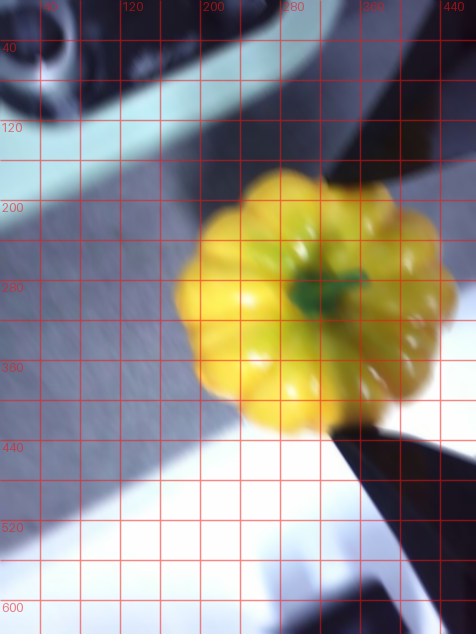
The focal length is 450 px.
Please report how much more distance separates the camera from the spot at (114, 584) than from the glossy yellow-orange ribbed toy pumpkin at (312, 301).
Around 14.6 centimetres

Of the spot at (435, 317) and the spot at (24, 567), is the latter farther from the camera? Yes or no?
Yes

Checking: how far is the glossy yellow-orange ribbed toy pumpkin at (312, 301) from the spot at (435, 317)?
Around 2.9 centimetres

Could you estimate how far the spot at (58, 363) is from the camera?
Around 24.1 centimetres

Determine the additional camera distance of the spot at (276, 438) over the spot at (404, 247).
Around 14.7 centimetres

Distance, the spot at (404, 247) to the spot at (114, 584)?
Around 25.3 centimetres

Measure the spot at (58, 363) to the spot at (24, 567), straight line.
Around 11.8 centimetres

